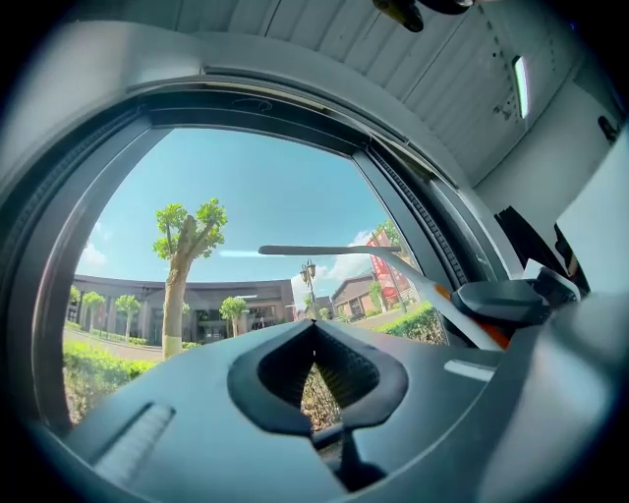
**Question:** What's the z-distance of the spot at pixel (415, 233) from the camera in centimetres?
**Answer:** 32.3

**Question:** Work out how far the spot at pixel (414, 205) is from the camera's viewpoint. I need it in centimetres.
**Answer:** 32.8

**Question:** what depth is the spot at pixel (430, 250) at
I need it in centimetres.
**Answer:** 28.7

